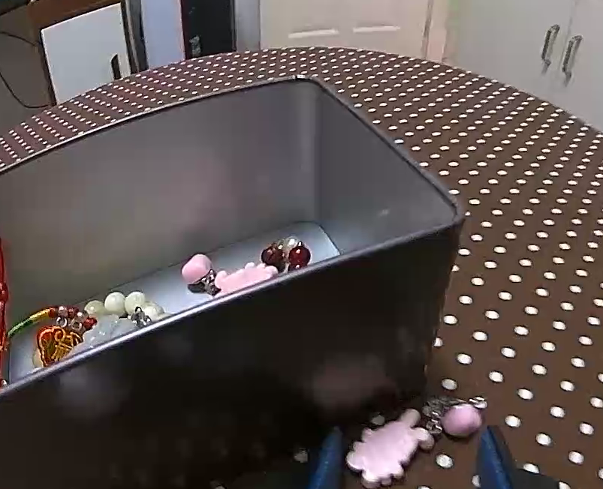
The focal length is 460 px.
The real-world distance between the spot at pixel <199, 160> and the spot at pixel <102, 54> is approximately 1.41 meters.
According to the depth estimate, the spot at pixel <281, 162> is 0.17 meters from the camera.
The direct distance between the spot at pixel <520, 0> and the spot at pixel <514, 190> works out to 0.98 meters.
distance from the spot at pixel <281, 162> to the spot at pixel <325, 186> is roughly 0.02 meters
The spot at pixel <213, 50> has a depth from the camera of 1.56 meters.
